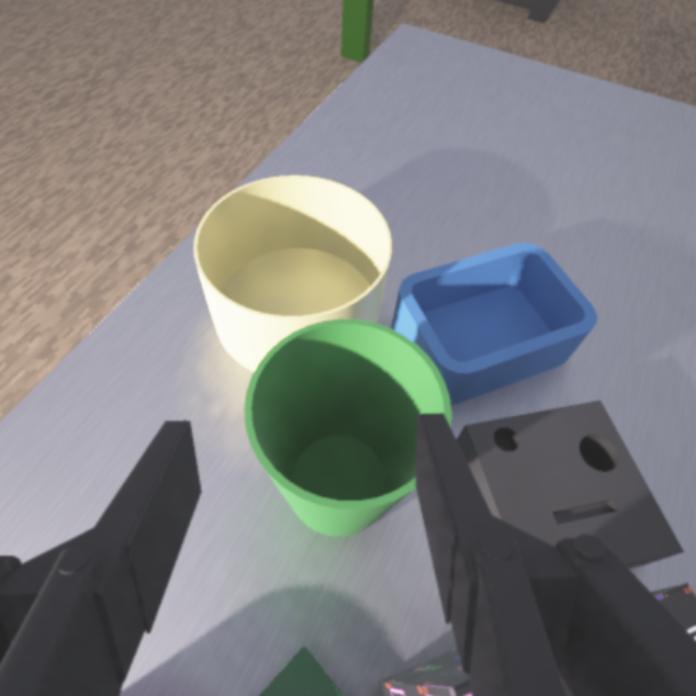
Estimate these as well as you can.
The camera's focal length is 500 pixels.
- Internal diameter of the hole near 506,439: 0.6 in
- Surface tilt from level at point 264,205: 90 degrees
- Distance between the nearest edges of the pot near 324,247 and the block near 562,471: 3.3 in
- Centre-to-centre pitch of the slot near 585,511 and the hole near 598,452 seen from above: 1.4 in
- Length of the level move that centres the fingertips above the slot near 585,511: 5.5 in
